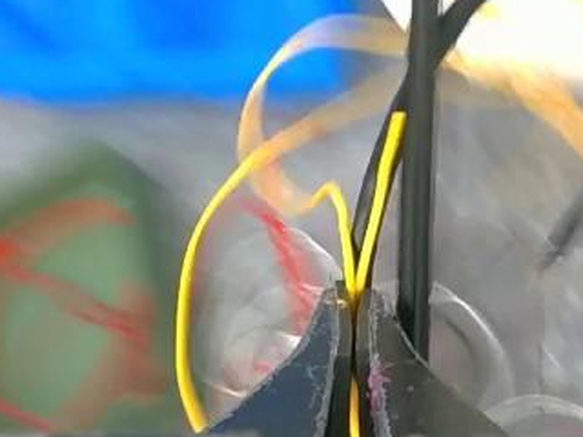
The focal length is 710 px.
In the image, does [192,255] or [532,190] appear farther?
[192,255]

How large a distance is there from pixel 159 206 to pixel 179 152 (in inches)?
2.51

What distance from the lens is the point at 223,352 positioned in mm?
486

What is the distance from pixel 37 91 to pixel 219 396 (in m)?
0.290

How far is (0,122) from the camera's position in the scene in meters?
0.669

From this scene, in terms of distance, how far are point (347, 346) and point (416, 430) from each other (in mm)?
34

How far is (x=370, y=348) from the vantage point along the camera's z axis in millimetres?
110

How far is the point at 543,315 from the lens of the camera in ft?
1.356

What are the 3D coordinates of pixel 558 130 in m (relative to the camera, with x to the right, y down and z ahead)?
(0.177, -0.058, 0.455)

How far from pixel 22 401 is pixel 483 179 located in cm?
36.5

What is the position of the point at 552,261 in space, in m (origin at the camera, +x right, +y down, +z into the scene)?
(0.161, 0.026, 0.424)

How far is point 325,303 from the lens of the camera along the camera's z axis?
0.444ft

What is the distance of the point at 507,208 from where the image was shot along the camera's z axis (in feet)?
1.472

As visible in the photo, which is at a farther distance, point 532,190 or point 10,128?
point 10,128

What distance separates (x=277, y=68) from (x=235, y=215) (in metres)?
0.112

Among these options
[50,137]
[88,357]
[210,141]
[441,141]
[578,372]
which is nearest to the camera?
[578,372]

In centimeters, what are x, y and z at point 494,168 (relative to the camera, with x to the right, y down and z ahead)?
(13.5, -3.3, 46.3)

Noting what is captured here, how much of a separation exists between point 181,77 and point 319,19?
0.392ft

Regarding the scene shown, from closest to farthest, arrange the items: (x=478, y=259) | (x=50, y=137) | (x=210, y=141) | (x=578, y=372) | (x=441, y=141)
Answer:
1. (x=578, y=372)
2. (x=478, y=259)
3. (x=441, y=141)
4. (x=210, y=141)
5. (x=50, y=137)

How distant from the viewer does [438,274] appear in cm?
44.9

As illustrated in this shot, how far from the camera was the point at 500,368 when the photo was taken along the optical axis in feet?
1.341

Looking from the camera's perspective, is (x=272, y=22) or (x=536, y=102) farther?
(x=272, y=22)

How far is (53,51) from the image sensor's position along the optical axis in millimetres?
641
